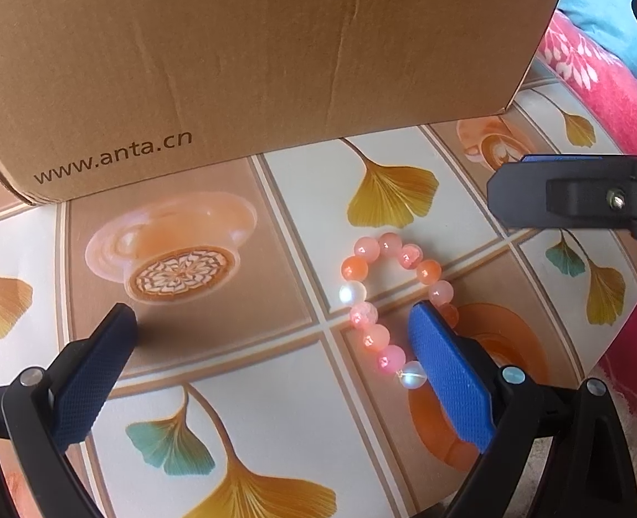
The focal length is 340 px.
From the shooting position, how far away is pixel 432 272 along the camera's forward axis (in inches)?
5.07

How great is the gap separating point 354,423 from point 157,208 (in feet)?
0.383

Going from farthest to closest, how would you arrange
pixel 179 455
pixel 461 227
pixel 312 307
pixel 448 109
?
pixel 448 109 > pixel 461 227 > pixel 312 307 > pixel 179 455

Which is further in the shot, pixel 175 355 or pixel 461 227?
pixel 461 227

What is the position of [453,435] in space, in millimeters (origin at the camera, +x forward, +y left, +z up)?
(106, -51, -65)

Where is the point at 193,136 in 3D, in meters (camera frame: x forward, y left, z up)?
(0.128, 0.052, 0.051)

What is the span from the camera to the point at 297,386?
110 millimetres

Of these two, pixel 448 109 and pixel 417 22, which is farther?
pixel 448 109

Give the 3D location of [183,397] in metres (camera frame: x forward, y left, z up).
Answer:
(0.103, 0.044, -0.049)

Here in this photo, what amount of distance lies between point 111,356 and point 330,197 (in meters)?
0.107

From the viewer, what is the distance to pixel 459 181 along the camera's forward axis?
0.526 ft

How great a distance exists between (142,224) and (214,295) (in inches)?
1.81

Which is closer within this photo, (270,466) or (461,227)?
(270,466)

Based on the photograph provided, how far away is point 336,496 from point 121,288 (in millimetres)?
110

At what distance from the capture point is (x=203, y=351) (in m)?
0.112

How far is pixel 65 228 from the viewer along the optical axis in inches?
4.86

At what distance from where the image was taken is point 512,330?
127mm

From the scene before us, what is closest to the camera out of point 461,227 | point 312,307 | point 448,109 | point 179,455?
point 179,455

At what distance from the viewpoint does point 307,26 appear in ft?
0.328

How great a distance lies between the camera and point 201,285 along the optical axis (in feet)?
0.401

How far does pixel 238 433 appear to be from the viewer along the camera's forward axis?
100mm

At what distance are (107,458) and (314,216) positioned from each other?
4.96 inches

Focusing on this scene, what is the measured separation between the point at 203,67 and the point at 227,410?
119 mm
